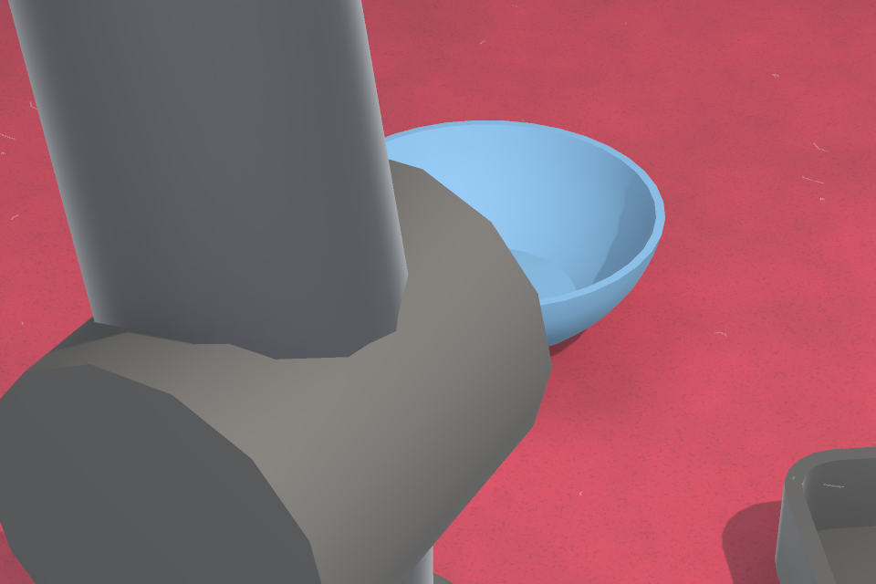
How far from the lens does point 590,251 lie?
2.201 feet

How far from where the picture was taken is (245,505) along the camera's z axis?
1.203ft

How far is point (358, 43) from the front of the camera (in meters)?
0.371

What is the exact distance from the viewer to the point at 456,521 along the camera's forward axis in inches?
22.57

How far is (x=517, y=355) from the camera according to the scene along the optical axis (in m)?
0.424

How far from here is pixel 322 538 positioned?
1.200 feet

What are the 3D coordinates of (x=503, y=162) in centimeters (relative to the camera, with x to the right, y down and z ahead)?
(2.3, -4.6, 69.1)

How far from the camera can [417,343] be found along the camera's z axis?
1.305 feet

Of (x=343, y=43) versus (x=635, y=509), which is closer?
(x=343, y=43)

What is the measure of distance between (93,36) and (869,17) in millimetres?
562

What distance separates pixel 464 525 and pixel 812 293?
17.0 centimetres

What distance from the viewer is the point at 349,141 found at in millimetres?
370

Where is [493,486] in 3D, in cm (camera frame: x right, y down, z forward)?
(1.7, 5.9, 58.6)

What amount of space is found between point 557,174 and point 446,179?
0.039m

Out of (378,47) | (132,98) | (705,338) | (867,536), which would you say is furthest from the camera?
(378,47)

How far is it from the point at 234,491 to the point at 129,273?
0.153 feet

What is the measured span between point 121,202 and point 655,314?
327 mm

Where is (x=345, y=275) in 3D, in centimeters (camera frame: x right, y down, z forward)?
(-1.8, -0.3, 37.7)

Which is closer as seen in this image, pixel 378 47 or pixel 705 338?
pixel 705 338

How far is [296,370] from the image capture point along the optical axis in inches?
14.81

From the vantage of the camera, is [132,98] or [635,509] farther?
[635,509]

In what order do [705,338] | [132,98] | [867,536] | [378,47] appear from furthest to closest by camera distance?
[378,47] > [705,338] > [867,536] > [132,98]

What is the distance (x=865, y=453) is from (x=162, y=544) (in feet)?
0.795
